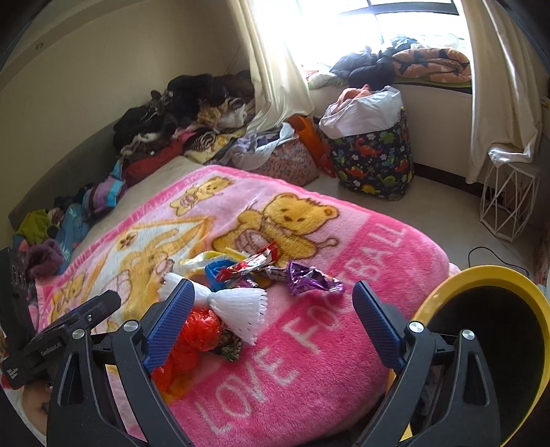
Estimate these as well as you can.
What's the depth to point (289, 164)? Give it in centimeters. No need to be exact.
Point (289, 164) sits 139 cm from the camera.
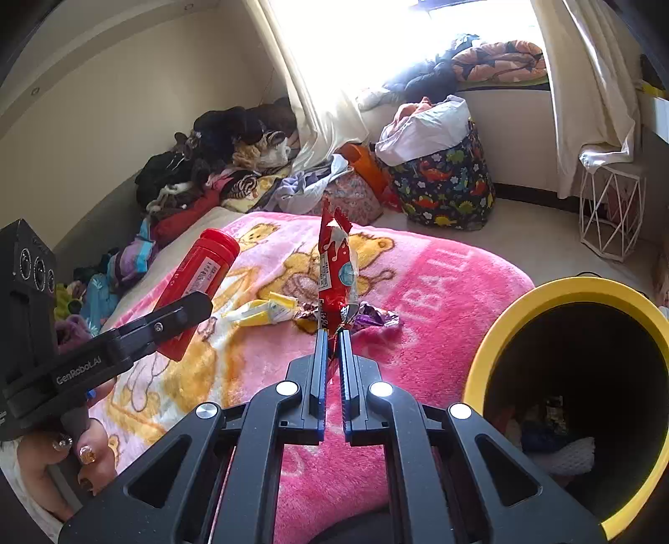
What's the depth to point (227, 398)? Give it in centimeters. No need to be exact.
Point (227, 398) sits 27 cm from the camera.
